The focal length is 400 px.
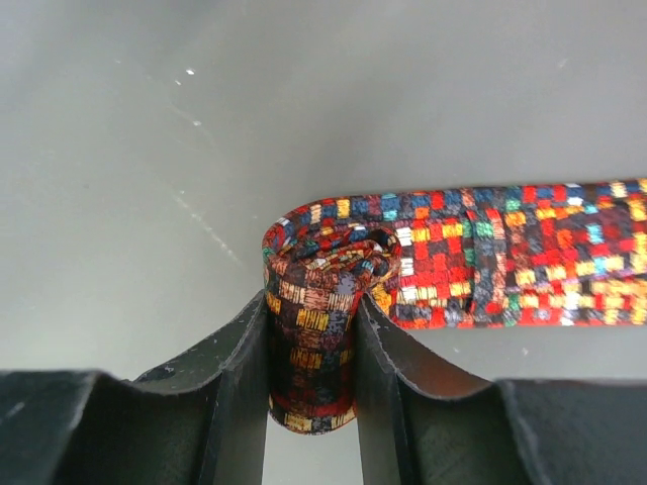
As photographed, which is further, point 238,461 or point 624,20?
point 624,20

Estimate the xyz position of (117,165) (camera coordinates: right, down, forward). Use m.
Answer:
(-0.089, -0.035, 0.170)

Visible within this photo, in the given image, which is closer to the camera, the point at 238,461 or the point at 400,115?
the point at 238,461

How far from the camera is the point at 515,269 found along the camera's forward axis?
0.566ft

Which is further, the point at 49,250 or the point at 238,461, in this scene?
the point at 49,250

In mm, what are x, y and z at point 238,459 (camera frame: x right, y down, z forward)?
(-15, 38, 70)

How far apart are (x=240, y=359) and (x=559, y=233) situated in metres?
0.155

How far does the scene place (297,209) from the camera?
164mm

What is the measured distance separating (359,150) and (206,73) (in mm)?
73

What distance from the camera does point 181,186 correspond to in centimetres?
17.3

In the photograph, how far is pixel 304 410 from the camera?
11.8 cm

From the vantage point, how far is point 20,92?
0.537ft

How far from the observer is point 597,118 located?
0.593 feet

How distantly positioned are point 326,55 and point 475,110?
0.071 m

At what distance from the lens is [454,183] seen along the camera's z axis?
0.591 feet

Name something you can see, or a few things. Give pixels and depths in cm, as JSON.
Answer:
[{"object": "red-yellow-dark plaid necktie", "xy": [505, 254], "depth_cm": 17.2}]

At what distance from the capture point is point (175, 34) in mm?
165

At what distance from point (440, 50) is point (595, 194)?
9.6 centimetres
